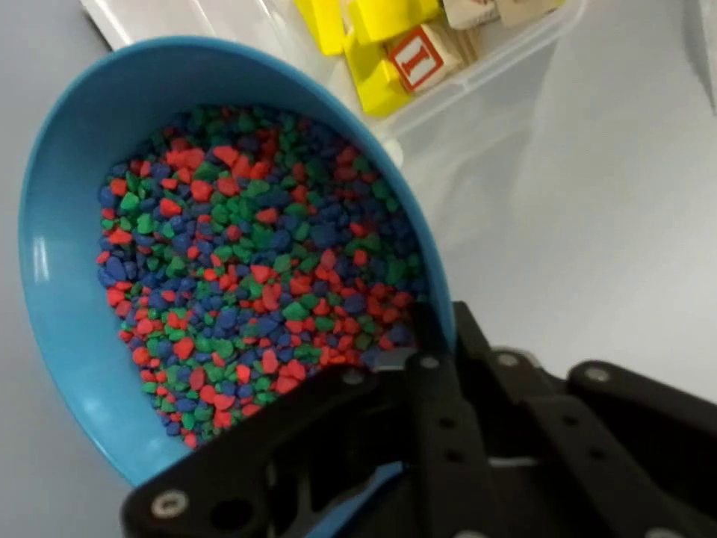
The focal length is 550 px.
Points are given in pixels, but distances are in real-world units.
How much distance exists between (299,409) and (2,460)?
0.62 meters

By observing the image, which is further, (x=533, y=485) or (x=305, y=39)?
(x=305, y=39)

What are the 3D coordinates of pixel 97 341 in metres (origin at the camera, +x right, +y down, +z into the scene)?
(-0.106, 0.029, 0.219)

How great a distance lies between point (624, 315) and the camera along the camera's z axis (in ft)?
1.32

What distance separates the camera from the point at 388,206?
17.5 centimetres

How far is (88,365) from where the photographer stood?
0.21 metres

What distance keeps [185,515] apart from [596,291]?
38.2 centimetres

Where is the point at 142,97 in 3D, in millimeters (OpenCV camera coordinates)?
(-73, -58, 182)

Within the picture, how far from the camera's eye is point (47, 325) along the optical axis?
0.21 metres

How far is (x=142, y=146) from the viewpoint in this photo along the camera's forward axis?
20.5cm

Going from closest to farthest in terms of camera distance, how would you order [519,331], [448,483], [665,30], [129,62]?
[448,483] → [129,62] → [665,30] → [519,331]

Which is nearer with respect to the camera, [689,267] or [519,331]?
[689,267]

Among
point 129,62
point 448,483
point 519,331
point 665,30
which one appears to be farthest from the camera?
point 519,331

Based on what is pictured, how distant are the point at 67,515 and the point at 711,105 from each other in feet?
2.28

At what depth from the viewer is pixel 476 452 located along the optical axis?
9.1cm

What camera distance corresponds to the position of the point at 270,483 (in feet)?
0.31

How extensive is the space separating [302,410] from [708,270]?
35.2 centimetres

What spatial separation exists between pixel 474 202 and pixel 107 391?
0.995ft

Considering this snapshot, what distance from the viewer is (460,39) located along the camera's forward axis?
0.38 metres

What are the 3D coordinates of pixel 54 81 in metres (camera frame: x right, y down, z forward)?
(-0.331, -0.205, 0.590)

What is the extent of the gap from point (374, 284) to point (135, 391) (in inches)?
4.49

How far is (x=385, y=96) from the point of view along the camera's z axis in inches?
15.91
